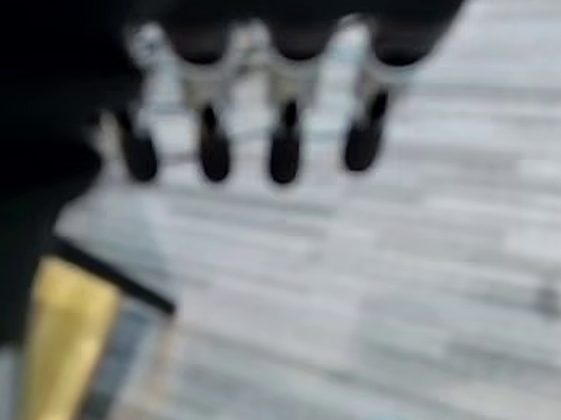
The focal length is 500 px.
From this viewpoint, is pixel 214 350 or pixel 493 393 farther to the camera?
pixel 214 350

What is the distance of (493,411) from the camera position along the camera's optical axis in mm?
550

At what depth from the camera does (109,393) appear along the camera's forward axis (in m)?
0.71

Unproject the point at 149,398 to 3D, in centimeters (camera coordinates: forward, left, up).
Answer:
(68.9, 18.6, -26.8)

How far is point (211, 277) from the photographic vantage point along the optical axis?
0.75m

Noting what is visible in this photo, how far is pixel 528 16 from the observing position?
0.78 m

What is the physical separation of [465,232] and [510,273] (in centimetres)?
7.5

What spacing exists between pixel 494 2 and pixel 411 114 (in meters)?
0.22

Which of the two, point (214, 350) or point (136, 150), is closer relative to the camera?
point (136, 150)

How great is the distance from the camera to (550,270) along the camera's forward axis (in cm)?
60.1

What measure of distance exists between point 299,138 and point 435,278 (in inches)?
20.30

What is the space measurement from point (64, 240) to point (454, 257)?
0.47 m

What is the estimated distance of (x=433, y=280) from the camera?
638 millimetres

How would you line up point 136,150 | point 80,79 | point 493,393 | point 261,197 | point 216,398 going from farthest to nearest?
point 261,197
point 216,398
point 493,393
point 136,150
point 80,79

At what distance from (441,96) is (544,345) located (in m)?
0.38

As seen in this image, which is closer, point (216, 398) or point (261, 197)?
point (216, 398)

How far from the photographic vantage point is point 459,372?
0.58 meters

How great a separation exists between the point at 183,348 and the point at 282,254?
0.651ft

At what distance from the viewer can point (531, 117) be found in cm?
70.0

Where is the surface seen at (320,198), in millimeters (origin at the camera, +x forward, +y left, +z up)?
(748, -59, 15)

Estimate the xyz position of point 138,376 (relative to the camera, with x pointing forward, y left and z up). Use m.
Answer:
(0.712, 0.208, -0.244)

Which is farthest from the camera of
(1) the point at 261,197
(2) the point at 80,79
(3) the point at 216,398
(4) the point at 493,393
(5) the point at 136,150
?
(1) the point at 261,197

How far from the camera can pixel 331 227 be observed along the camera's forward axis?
2.360ft
